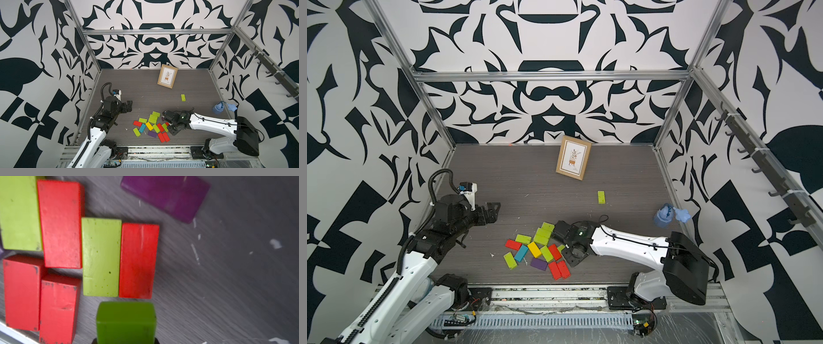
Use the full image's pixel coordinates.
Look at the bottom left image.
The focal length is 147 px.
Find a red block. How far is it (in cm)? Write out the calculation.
Pixel: (138, 260)
Edges: (120, 260), (155, 262)
Size in the image = √((155 - 120)² + (262 - 260)²) = 35 px
Actual size ≈ 2.8 cm
Distance = focal length · actual size / size in the image = 147 · 2.8 / 35 = 11.8 cm
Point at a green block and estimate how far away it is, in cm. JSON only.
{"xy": [126, 324], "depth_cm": 7.2}
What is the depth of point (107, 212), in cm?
11.9
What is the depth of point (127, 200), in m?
0.117
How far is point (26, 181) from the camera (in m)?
0.099
